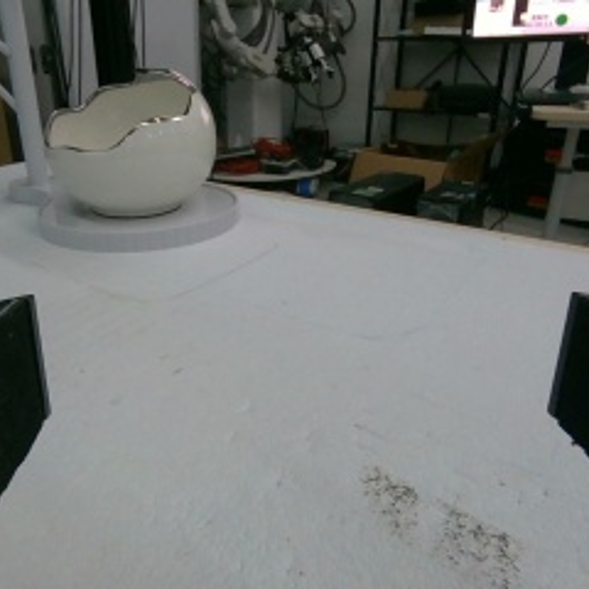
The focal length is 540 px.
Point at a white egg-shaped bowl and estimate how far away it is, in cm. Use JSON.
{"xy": [131, 143], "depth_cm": 37.0}
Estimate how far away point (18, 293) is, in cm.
32.6
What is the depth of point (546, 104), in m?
1.312
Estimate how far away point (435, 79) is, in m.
2.958
